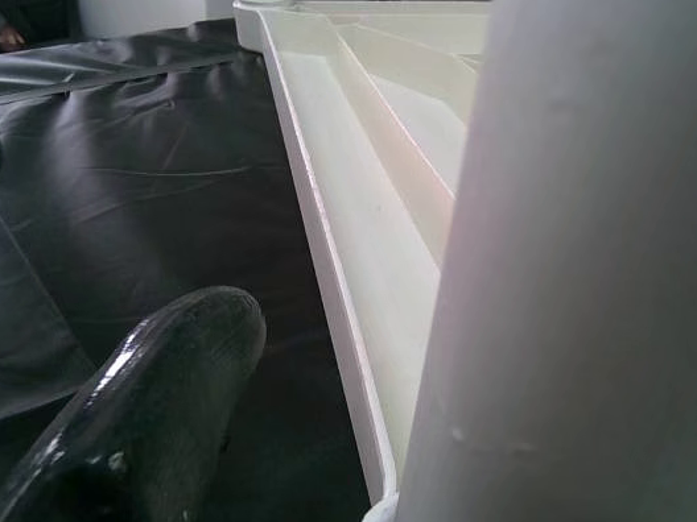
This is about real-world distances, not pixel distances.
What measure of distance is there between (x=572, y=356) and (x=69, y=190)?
27.4cm

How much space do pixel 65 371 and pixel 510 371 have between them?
16.9 centimetres

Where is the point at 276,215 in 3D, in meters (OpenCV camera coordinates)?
(-0.035, -0.022, 0.262)

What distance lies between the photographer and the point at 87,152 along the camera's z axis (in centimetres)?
30.9

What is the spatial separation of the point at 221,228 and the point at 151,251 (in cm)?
3.2

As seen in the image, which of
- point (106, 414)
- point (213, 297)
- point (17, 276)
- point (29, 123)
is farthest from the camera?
point (29, 123)

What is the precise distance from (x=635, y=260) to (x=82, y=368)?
0.192 m

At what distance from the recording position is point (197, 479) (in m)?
0.070

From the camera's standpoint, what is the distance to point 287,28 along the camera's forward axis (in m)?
0.400

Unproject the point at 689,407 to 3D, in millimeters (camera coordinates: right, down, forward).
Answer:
(48, 21, 73)

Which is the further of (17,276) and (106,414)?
(17,276)

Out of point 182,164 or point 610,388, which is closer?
point 610,388

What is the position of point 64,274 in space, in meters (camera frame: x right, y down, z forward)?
(-0.122, 0.006, 0.232)

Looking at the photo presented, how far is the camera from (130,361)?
0.226 feet

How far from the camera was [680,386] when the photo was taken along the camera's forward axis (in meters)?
0.069

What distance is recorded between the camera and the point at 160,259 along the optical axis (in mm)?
238

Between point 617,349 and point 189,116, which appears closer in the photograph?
point 617,349

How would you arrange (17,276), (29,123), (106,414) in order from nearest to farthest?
1. (106,414)
2. (17,276)
3. (29,123)

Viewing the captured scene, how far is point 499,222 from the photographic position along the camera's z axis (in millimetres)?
76

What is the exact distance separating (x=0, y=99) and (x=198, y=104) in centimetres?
13.1

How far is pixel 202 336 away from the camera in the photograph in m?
0.079

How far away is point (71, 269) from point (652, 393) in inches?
9.02

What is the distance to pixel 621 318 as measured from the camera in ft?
0.204
